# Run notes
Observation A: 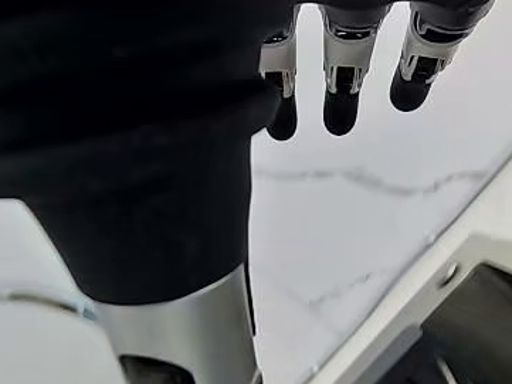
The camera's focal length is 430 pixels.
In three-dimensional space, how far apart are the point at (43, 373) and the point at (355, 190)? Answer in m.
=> 0.424
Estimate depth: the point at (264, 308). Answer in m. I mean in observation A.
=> 0.524
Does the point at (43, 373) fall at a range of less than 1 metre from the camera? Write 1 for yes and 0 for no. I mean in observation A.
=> 1
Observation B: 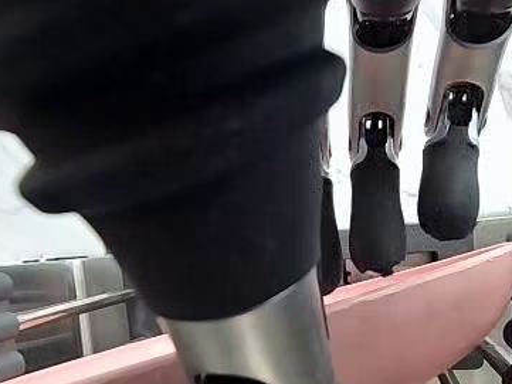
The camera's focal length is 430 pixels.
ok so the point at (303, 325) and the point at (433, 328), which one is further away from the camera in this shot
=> point at (433, 328)
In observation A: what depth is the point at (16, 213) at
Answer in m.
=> 0.436
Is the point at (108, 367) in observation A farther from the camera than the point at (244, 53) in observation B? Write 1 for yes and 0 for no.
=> 1
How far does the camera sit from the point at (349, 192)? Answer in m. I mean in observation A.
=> 0.513
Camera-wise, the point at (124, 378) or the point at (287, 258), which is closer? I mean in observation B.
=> point at (287, 258)
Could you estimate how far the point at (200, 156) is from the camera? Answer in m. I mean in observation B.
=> 0.050
